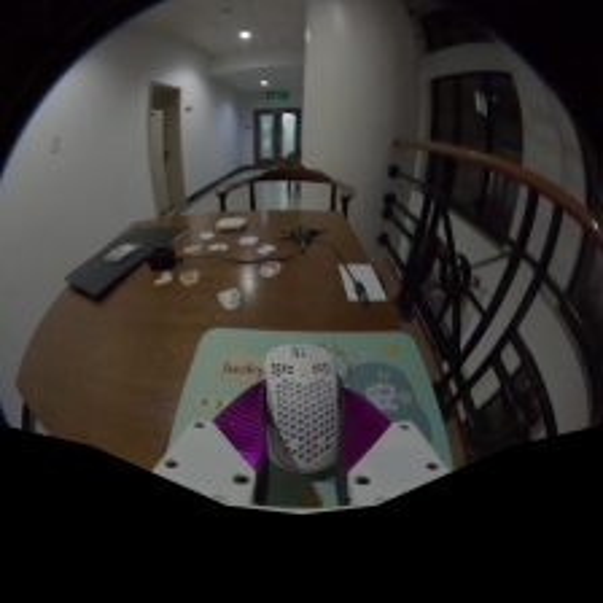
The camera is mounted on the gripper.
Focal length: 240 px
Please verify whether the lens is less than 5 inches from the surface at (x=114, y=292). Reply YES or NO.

NO

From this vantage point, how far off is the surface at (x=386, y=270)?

64.4 inches

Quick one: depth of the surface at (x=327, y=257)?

17.5 inches

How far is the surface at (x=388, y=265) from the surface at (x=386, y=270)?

3.5 inches

